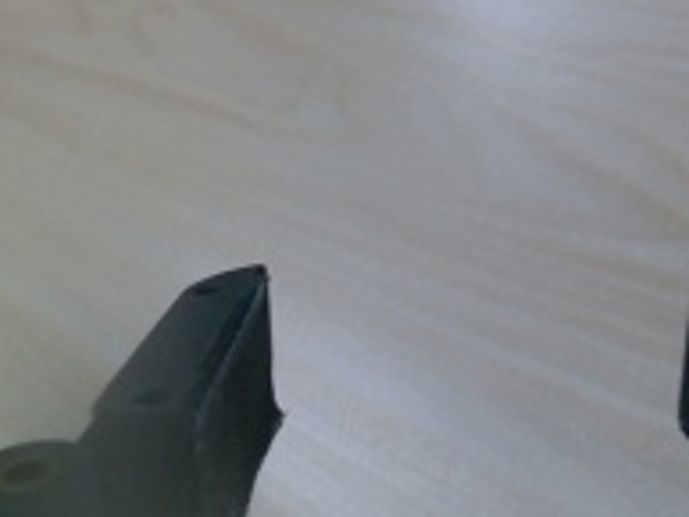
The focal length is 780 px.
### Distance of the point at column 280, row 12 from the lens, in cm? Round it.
Around 29 centimetres.

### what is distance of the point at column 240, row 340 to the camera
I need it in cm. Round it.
It's roughly 9 centimetres from the lens.

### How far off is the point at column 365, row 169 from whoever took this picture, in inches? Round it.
About 9 inches.

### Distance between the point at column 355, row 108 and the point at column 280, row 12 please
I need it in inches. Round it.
approx 3 inches

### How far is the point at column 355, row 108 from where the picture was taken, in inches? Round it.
About 9 inches.

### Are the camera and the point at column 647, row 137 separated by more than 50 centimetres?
no

